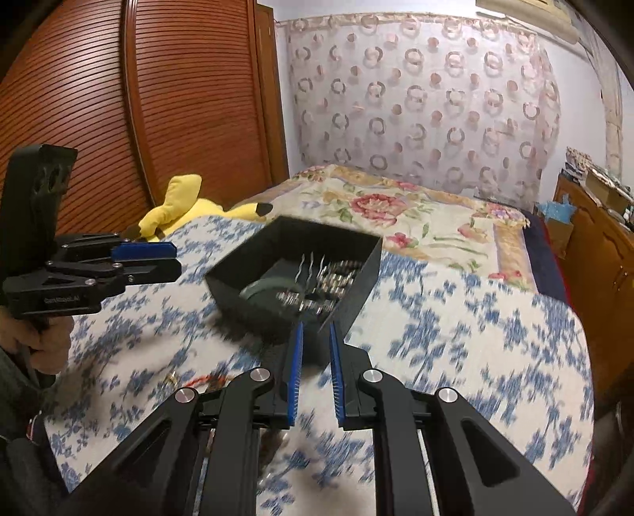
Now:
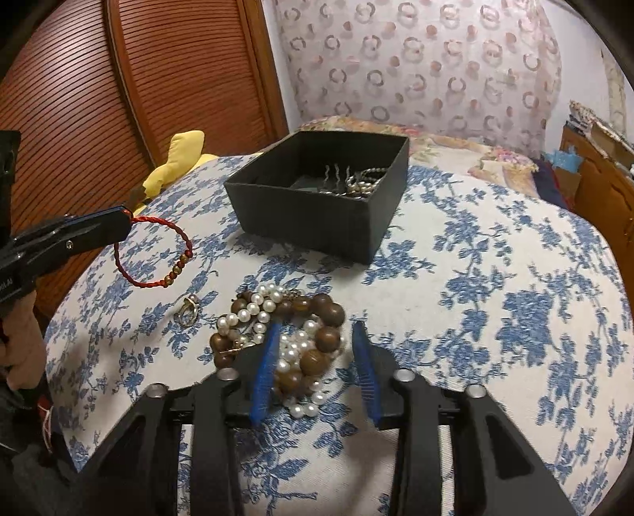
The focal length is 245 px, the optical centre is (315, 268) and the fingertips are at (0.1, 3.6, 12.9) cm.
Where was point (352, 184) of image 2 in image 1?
[323, 277]
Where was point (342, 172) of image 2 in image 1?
[316, 265]
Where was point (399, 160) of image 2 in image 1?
[371, 260]
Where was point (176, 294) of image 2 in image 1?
[160, 364]
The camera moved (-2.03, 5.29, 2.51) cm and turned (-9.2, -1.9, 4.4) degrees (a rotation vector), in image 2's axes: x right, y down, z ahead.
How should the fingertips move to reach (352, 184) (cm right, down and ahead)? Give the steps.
Match in image 1: (323, 277)
Lens distortion: too large to triangulate
Depth ≈ 24.8 cm
Right of the camera ≈ 3.9 cm
Down from the camera ≈ -8.9 cm
From the fingertips = (right, down, depth) - fingertips = (3.9, -8.9, 24.8) - (0.1, 3.6, 12.9) = (3.8, -12.5, 11.9) cm
Between the fingers? no
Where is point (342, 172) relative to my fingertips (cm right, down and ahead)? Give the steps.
Match in image 1: (316, 265)
Lens distortion: too large to triangulate
Depth ≈ 26.2 cm
Right of the camera ≈ 3.0 cm
Down from the camera ≈ -10.8 cm
From the fingertips = (right, down, depth) - fingertips = (3.0, -10.8, 26.2) - (0.1, 3.6, 12.9) = (2.9, -14.4, 13.3) cm
Between the fingers? no
